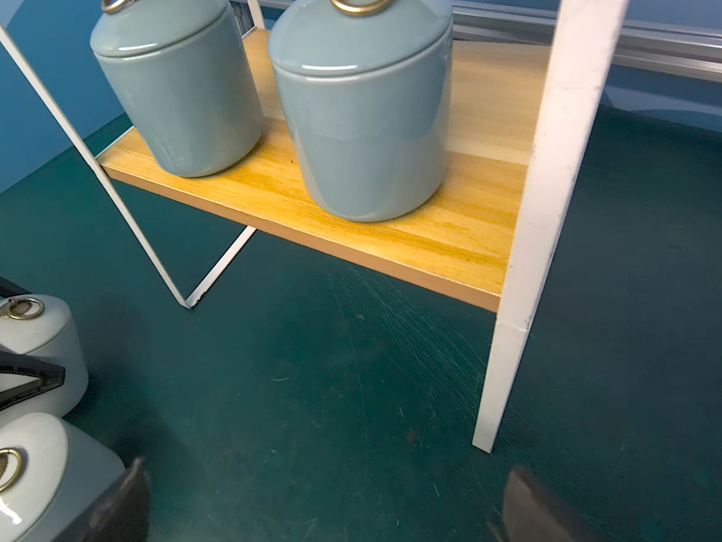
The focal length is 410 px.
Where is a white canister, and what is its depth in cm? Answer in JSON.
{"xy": [40, 470], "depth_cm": 24.5}
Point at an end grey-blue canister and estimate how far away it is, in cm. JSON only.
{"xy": [166, 37], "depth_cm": 20.1}
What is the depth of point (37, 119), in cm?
65.9
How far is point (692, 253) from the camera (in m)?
0.352
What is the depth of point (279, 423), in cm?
32.5
